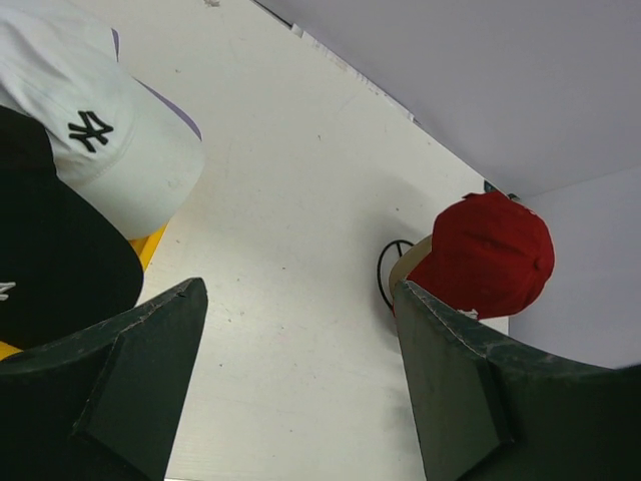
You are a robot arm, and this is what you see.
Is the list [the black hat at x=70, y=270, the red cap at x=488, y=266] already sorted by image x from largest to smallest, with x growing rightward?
no
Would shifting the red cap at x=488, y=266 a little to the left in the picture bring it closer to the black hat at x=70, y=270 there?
yes
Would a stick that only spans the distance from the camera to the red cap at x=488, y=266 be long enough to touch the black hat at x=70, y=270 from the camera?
yes
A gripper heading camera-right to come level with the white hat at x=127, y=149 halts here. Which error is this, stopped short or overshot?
overshot
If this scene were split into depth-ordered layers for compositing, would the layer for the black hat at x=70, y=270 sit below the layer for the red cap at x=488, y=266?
no
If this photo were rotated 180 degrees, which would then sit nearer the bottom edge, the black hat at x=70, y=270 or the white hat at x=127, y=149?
the white hat
